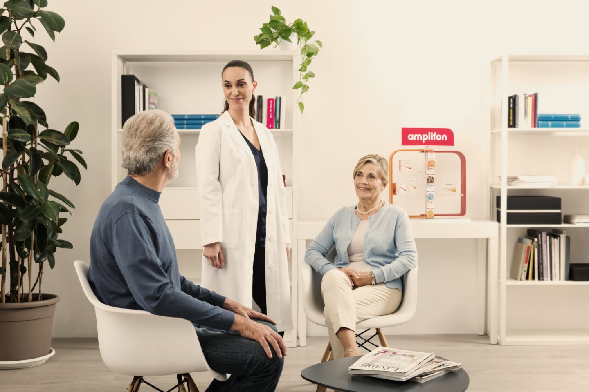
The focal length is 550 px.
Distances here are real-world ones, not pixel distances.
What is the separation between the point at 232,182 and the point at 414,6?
2265mm

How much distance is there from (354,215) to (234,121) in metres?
0.87

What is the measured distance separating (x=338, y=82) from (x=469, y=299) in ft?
6.12

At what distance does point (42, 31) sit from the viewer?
3973 millimetres

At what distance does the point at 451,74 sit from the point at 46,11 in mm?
2753

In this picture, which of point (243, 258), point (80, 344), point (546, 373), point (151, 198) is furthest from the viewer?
point (80, 344)

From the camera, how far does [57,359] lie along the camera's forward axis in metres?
3.46

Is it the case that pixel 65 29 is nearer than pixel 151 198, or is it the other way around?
pixel 151 198

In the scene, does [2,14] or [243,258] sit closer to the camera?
[243,258]

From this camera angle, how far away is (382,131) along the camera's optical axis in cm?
405

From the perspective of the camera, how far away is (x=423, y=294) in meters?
4.09

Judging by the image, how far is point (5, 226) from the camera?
11.2 ft

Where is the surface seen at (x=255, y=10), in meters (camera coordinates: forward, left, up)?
(3.99, 0.28, 1.33)

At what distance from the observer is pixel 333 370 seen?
6.23 feet

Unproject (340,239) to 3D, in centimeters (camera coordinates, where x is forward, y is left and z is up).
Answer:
(304, -25, -24)

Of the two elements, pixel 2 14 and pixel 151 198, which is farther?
pixel 2 14

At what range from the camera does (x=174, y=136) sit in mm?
1881

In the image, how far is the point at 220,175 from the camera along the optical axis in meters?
2.63

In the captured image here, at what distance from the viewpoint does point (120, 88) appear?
12.7ft

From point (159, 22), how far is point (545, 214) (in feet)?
9.85

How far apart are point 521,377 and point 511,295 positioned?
41.3 inches

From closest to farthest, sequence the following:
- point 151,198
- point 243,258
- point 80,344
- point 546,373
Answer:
point 151,198, point 243,258, point 546,373, point 80,344

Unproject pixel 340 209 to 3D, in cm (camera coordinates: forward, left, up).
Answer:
(312, -26, -7)
